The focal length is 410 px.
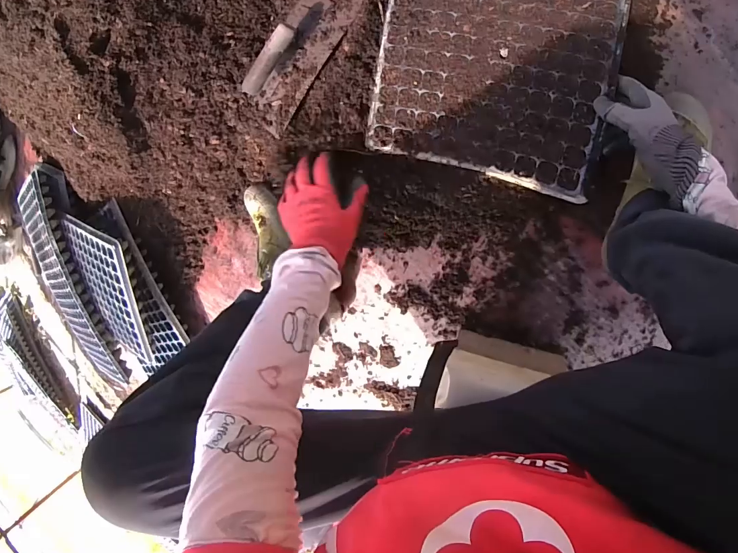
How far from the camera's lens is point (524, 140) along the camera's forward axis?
419mm

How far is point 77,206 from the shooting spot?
0.742 metres

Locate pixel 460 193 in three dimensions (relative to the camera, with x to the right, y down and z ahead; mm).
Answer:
(110, -103, 490)

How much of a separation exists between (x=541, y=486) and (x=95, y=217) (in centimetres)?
89.7

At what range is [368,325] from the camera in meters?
0.660

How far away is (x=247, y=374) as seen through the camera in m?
0.335

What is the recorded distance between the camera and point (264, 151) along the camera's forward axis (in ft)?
1.937

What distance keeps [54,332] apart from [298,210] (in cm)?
139.7

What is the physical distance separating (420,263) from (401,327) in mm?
115

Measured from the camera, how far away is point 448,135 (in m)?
0.463

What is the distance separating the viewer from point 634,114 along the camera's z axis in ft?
1.030

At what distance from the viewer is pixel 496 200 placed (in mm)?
478

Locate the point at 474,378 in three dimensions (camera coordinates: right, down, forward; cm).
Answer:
(12.0, 11.7, 45.0)

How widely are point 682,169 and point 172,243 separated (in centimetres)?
79.2

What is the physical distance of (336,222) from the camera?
1.574ft

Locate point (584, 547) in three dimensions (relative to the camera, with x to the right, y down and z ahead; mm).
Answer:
(96, 127, 141)
